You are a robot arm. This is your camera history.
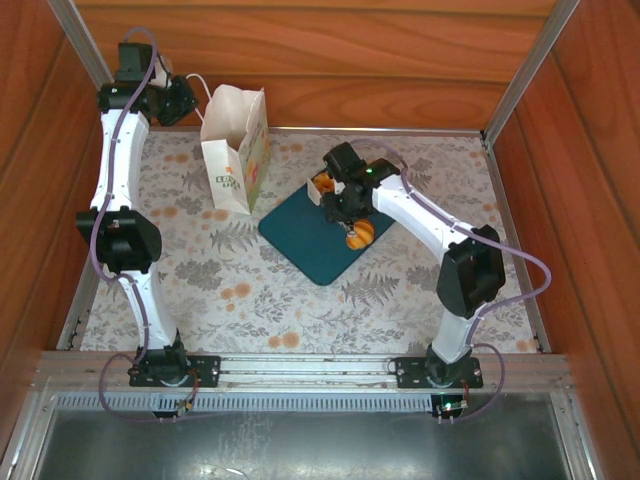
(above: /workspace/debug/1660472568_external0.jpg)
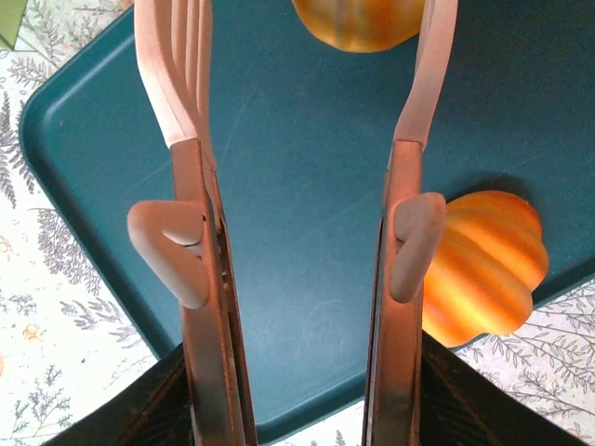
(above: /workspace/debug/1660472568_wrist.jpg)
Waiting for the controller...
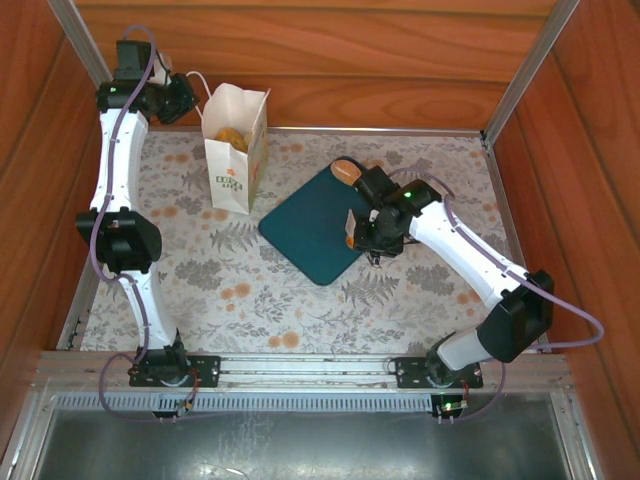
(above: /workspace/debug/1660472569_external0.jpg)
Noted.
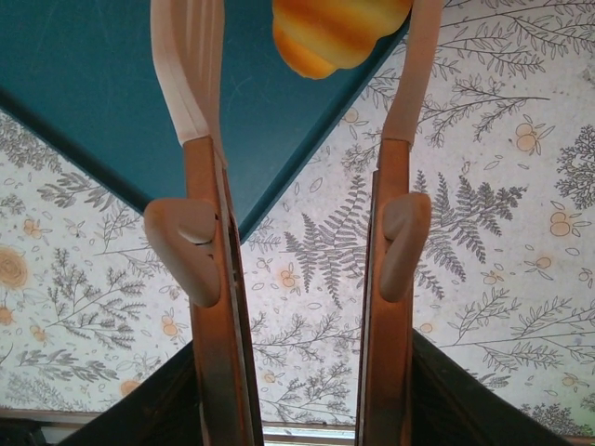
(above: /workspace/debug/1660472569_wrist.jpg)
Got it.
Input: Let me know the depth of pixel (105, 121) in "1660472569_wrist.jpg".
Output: Looks like 24.7 centimeters.
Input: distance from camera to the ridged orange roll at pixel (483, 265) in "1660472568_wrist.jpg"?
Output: 16.5 centimeters from the camera.
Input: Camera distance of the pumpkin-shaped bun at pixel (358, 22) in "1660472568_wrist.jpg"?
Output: The pumpkin-shaped bun at pixel (358, 22) in "1660472568_wrist.jpg" sits about 17.5 centimeters away.
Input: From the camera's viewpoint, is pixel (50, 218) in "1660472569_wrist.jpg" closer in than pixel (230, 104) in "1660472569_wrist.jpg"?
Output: No.
